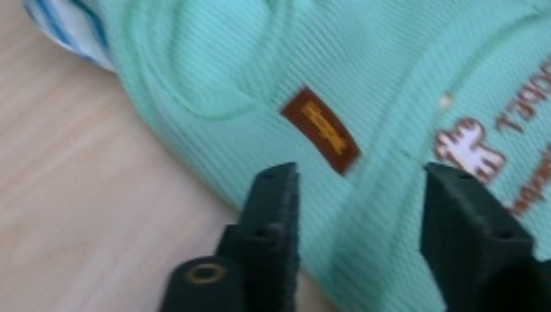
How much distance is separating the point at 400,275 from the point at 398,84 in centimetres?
6.9

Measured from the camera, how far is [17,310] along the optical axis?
0.141 meters

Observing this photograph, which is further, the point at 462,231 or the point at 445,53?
the point at 445,53

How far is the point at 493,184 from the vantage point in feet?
0.479

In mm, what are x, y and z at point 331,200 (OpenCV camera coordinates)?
(18, 14, 137)

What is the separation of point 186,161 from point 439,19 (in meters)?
0.108

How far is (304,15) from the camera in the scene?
167 mm

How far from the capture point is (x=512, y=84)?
162 mm

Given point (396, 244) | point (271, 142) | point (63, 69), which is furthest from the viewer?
point (63, 69)

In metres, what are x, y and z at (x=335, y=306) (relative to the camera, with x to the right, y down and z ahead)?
(0.018, 0.046, 0.134)

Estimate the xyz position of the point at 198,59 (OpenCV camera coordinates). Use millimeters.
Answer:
(-27, -34, 165)

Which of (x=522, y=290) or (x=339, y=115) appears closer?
(x=522, y=290)

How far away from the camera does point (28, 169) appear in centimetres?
16.0

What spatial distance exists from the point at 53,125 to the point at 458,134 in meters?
0.142

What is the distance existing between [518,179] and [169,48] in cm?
12.9

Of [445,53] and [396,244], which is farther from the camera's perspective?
[445,53]

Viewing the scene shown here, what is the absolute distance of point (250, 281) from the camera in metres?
0.074

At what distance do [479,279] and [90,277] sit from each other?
0.384 ft

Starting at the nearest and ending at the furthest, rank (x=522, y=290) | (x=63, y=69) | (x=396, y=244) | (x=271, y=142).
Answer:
1. (x=522, y=290)
2. (x=396, y=244)
3. (x=271, y=142)
4. (x=63, y=69)

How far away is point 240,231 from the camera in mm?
76

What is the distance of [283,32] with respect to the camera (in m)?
0.167

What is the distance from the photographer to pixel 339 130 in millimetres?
150

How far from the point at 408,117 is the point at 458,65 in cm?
3.1
